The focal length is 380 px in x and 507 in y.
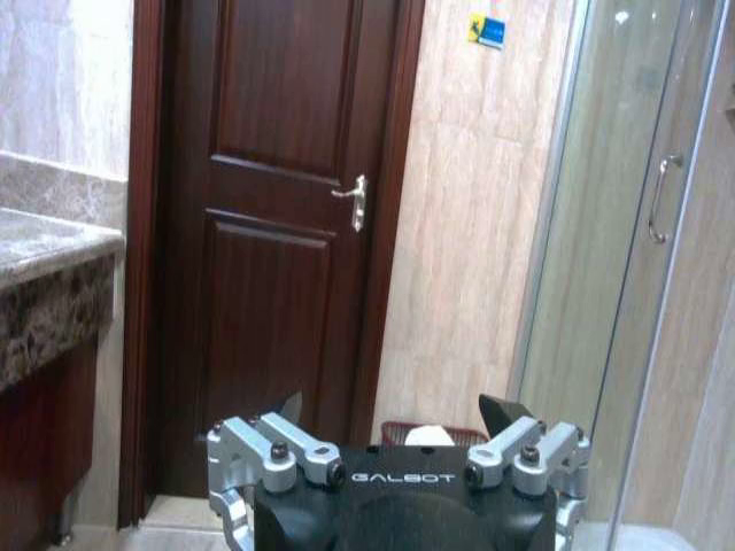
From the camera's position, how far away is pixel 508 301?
139.1 cm

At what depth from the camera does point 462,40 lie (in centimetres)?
125.0

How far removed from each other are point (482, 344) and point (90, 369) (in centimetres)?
133.4

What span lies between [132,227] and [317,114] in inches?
25.87

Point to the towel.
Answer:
(427, 434)

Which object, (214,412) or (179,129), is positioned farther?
(214,412)

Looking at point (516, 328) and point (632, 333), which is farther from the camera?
point (516, 328)

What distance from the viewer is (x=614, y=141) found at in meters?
1.100

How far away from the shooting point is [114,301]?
1.198 m

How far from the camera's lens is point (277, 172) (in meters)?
1.310

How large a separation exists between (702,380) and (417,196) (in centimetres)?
129.3

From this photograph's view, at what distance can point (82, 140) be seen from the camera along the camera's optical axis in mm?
1142

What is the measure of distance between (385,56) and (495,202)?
54.9cm

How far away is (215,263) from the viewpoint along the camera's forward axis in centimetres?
132.0

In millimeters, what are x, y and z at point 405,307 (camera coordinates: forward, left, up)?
(1336, -121, -72)

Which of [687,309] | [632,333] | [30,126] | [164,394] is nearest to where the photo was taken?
[632,333]

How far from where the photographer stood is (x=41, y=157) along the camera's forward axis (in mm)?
1131

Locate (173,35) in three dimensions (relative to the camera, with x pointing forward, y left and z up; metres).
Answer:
(1.182, 0.628, 0.584)
